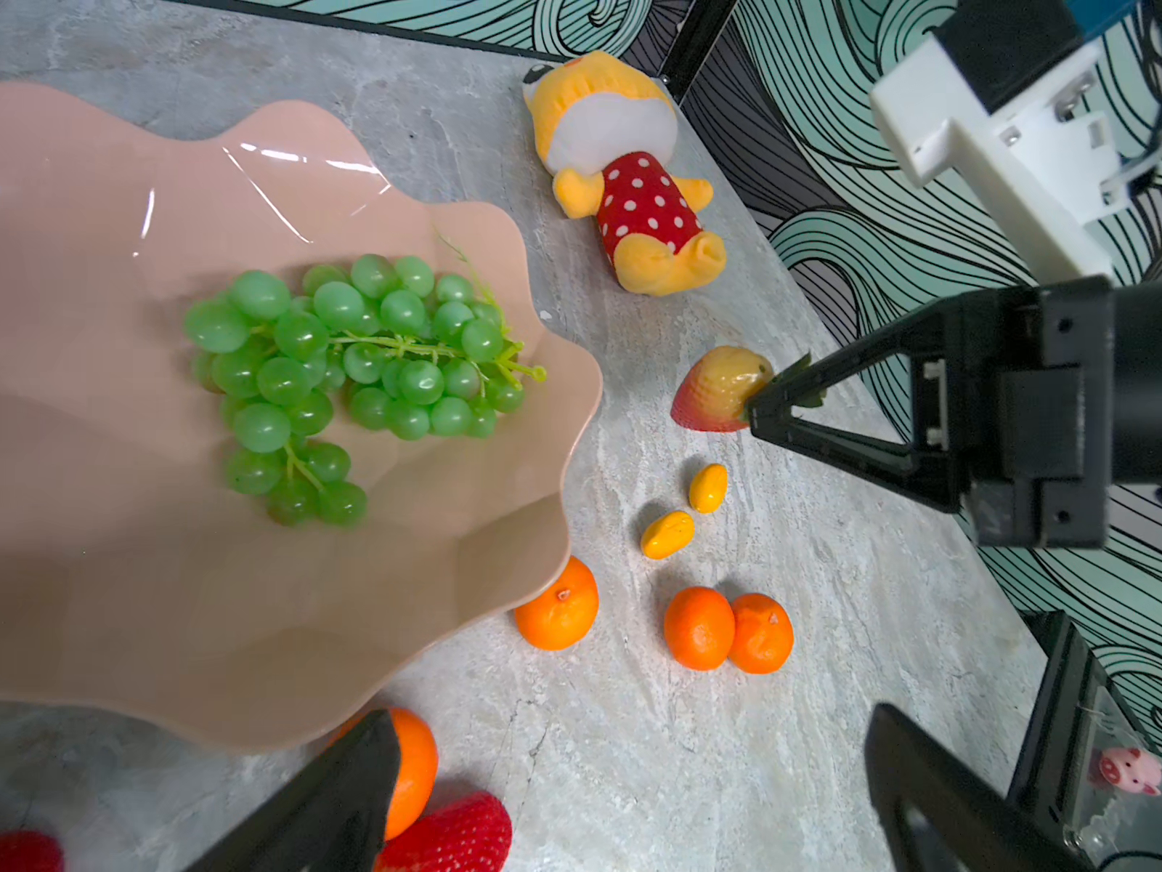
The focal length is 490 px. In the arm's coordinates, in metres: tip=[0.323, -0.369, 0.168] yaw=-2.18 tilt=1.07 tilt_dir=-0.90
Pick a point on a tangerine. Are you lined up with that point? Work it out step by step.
Tangerine: pixel (699, 622)
Where the gripper would land if lowered straight down: (462, 747)
Offset right in the image ≈ 0.110 m
Offset up in the image ≈ 0.054 m
Image right, in the arm's axes = (cos(yaw), sin(yaw)) = (cos(-2.18), sin(-2.18)) = (-0.572, -0.820)
Image up, in the arm's axes = (-sin(yaw), cos(yaw)) = (0.820, -0.572)
Move = offset right · image right + offset up · image up = 0.110 · (-0.572, -0.820) + 0.054 · (0.820, -0.572) = (-0.019, -0.121) m
Goal = tip + move = (0.323, -0.369) + (-0.019, -0.121) = (0.304, -0.490) m
Distance to move = √((-0.019)² + (-0.121)²) = 0.122 m
Lined up (within 0.02 m)? 0.122 ≥ 0.02, so no
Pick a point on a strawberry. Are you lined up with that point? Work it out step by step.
Strawberry: pixel (462, 837)
Where the gripper would land if lowered straight down: (462, 747)
Offset right in the image ≈ 0.000 m
Offset up in the image ≈ -0.028 m
Image right, in the arm's axes = (cos(yaw), sin(yaw)) = (cos(-2.18), sin(-2.18)) = (-0.572, -0.820)
Image up, in the arm's axes = (-sin(yaw), cos(yaw)) = (0.820, -0.572)
Move = offset right · image right + offset up · image up = 0.000 · (-0.572, -0.820) + (-0.028) · (0.820, -0.572) = (-0.023, 0.016) m
Goal = tip + move = (0.323, -0.369) + (-0.023, 0.016) = (0.300, -0.353) m
Distance to move = √((-0.023)² + 0.016²) = 0.028 m
Lined up (within 0.02 m)? 0.028 ≥ 0.02, so no
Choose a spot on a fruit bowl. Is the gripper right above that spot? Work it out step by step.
Fruit bowl: pixel (133, 597)
Where the gripper would land if lowered straight down: (462, 747)
Offset right in the image ≈ -0.119 m
Offset up in the image ≈ 0.040 m
Image right, in the arm's axes = (cos(yaw), sin(yaw)) = (cos(-2.18), sin(-2.18)) = (-0.572, -0.820)
Image up, in the arm's axes = (-sin(yaw), cos(yaw)) = (0.820, -0.572)
Move = offset right · image right + offset up · image up = -0.119 · (-0.572, -0.820) + 0.040 · (0.820, -0.572) = (0.101, 0.075) m
Goal = tip + move = (0.323, -0.369) + (0.101, 0.075) = (0.424, -0.294) m
Distance to move = √(0.101² + 0.075²) = 0.126 m
Lined up (within 0.02 m)? 0.126 ≥ 0.02, so no
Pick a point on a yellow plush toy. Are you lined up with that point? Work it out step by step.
Yellow plush toy: pixel (603, 113)
Where the gripper would land if lowered straight down: (462, 747)
Offset right in the image ≈ 0.022 m
Offset up in the image ≈ 0.365 m
Image right, in the arm's axes = (cos(yaw), sin(yaw)) = (cos(-2.18), sin(-2.18)) = (-0.572, -0.820)
Image up, in the arm's axes = (-sin(yaw), cos(yaw)) = (0.820, -0.572)
Move = offset right · image right + offset up · image up = 0.022 · (-0.572, -0.820) + 0.365 · (0.820, -0.572) = (0.287, -0.227) m
Goal = tip + move = (0.323, -0.369) + (0.287, -0.227) = (0.610, -0.596) m
Distance to move = √(0.287² + (-0.227)²) = 0.366 m
Lined up (within 0.02 m)? 0.366 ≥ 0.02, so no
